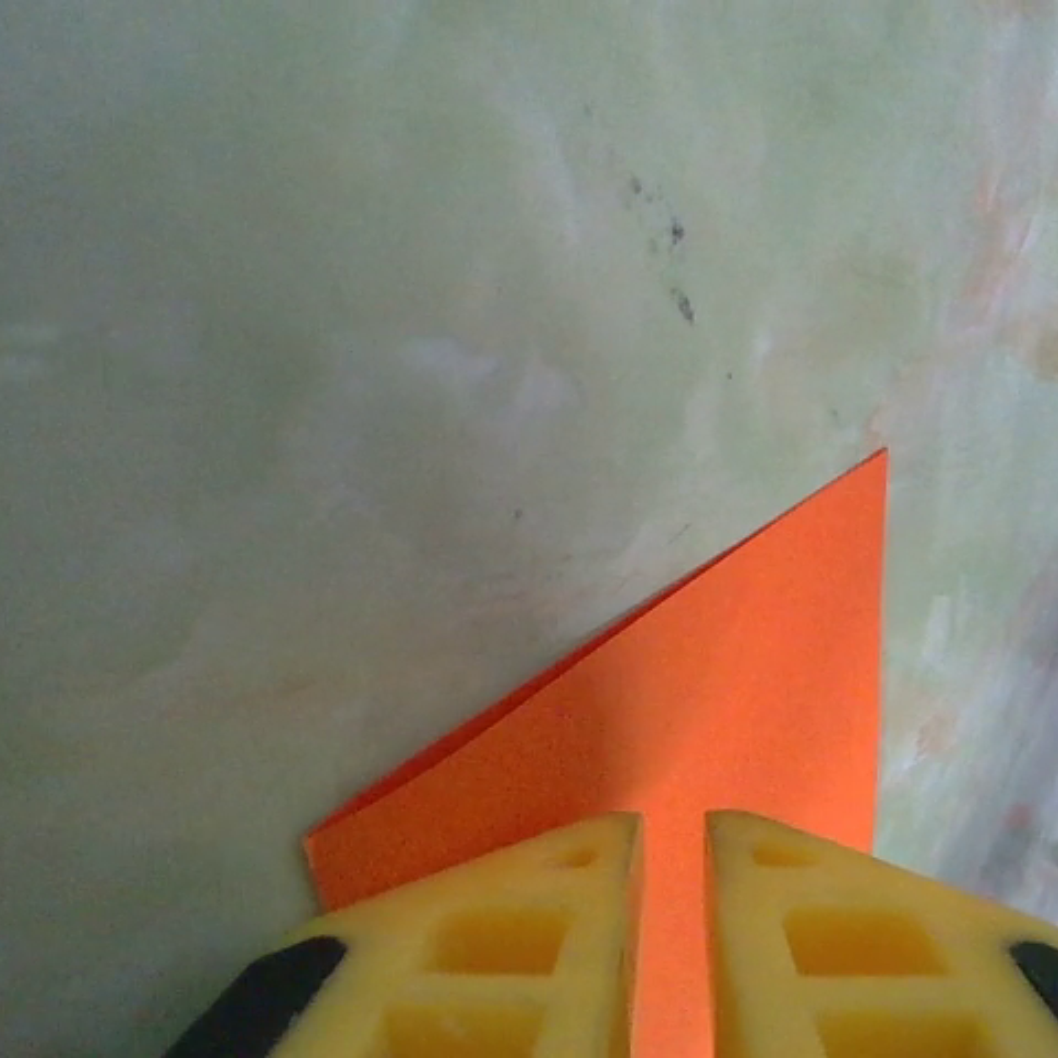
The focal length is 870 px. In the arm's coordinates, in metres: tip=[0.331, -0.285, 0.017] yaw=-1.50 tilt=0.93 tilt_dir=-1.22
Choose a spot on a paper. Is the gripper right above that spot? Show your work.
Paper: pixel (728, 686)
Spot straight below the gripper: (630, 780)
Error right in the image ≈ 0.018 m
Error up in the image ≈ 0.005 m
Image right, in the arm's axes = (cos(yaw), sin(yaw)) = (cos(-1.50), sin(-1.50)) = (0.071, -0.997)
Image up, in the arm's axes = (-sin(yaw), cos(yaw)) = (0.997, 0.071)
Move = error right × image right + error up × image up = 0.018 × (0.071, -0.997) + 0.005 × (0.997, 0.071) = (0.006, -0.018) m
New position = tip + move = (0.331, -0.285) + (0.006, -0.018) = (0.337, -0.303) m
Length of the move = √(0.006² + (-0.018)²) = 0.019 m
Lined up (within 0.02 m)? 0.019 < 0.02, so yes
